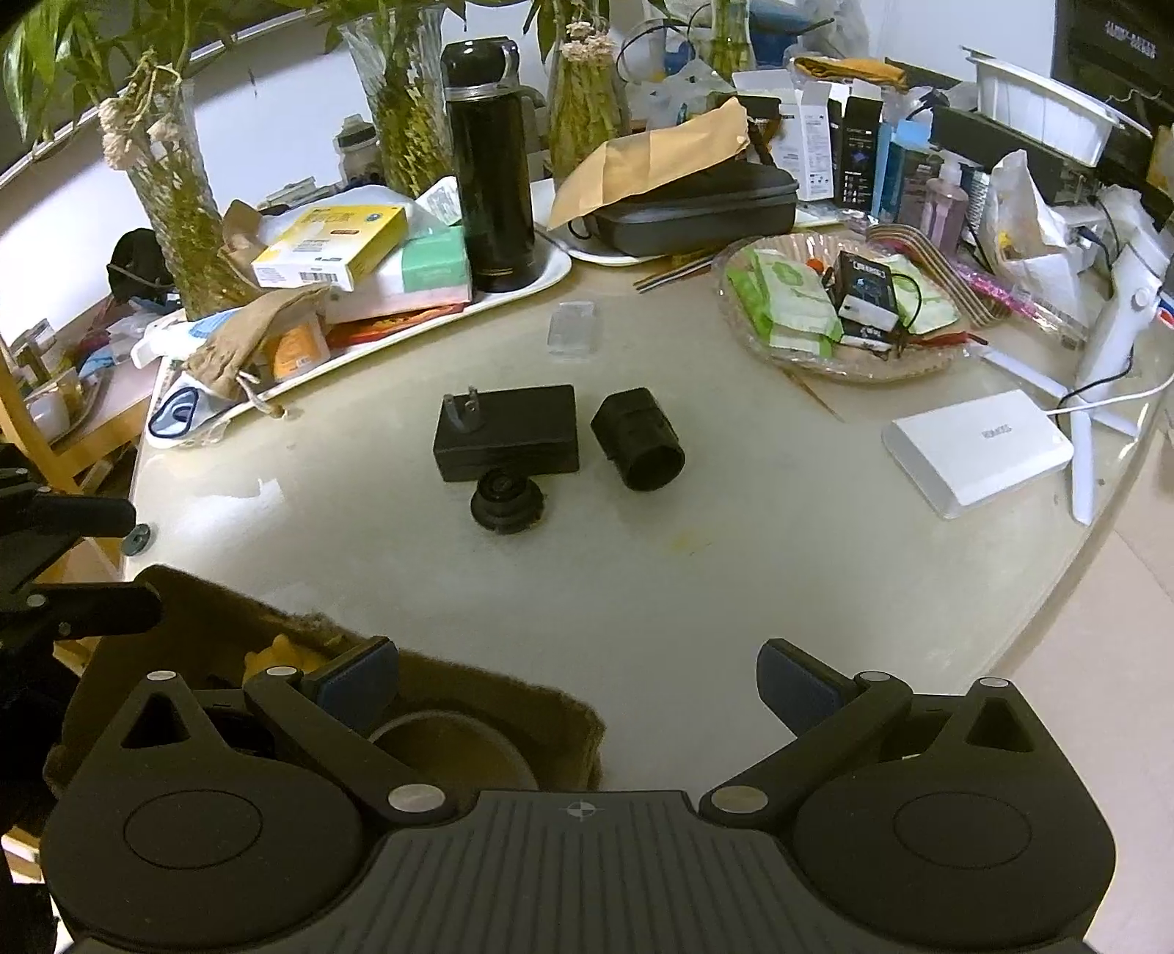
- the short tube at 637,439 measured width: 1.6 in
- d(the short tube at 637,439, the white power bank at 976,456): 9.0 in
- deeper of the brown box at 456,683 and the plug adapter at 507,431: the plug adapter
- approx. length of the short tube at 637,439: 2.4 in
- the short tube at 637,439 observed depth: 11.7 in
